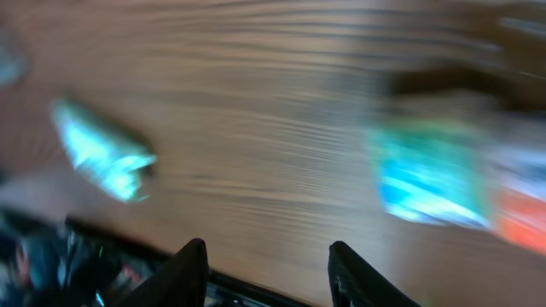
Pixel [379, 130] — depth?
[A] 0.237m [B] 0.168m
[B] 0.168m

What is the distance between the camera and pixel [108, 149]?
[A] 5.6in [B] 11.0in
[B] 11.0in

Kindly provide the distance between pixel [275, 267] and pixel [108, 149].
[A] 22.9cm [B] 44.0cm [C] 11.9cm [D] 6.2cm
[A] 22.9cm

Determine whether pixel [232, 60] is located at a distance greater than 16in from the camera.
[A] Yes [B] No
[B] No

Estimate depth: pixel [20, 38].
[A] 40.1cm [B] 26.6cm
[B] 26.6cm

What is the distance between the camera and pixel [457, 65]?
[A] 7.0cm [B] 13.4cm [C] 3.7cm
[B] 13.4cm

